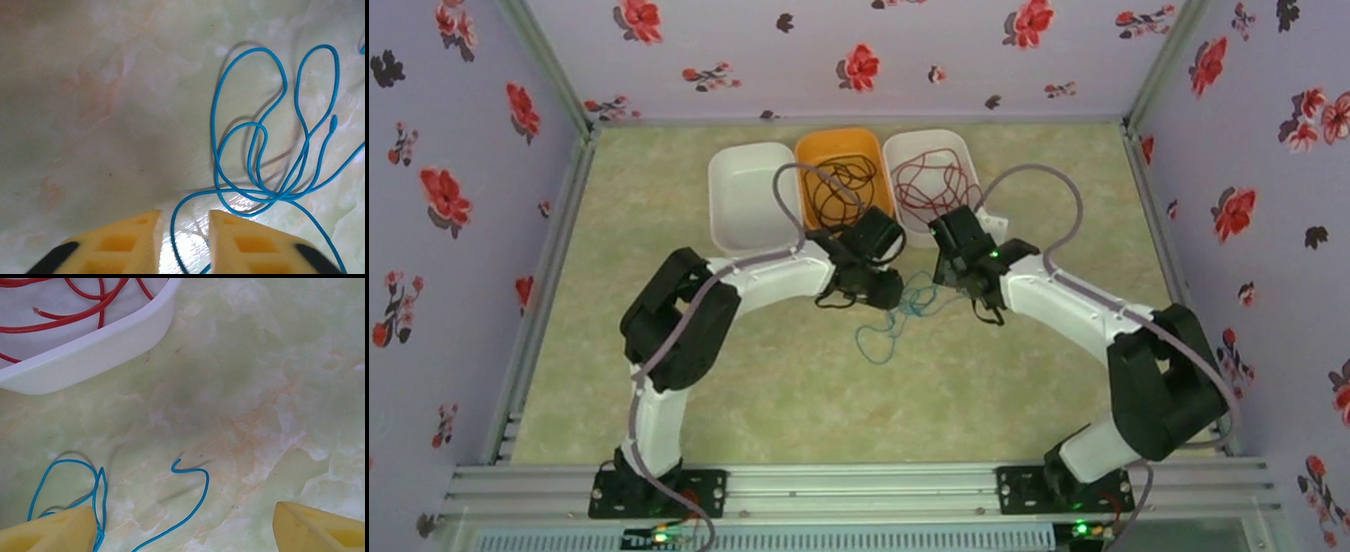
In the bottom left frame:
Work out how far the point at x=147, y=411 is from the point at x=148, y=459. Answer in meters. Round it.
0.04 m
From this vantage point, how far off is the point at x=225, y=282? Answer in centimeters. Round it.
20 cm
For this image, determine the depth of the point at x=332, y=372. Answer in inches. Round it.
7 in
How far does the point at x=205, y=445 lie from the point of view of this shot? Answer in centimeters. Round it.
18 cm
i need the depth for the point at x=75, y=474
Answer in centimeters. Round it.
17 cm
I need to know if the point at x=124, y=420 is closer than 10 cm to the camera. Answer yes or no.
no
